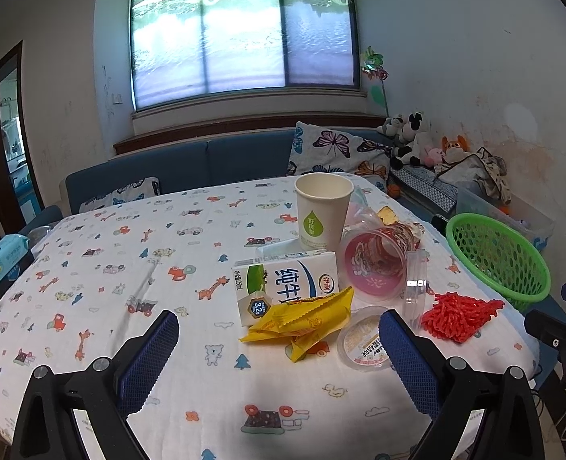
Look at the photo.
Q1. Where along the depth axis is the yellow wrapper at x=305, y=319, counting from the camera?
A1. 0.19 metres

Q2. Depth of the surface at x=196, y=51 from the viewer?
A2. 1.62 metres

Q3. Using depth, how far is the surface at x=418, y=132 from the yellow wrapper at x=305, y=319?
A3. 1.44 metres

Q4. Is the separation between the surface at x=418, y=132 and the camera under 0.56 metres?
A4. no

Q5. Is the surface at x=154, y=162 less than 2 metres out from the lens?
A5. yes

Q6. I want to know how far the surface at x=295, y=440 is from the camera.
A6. 0.15 metres

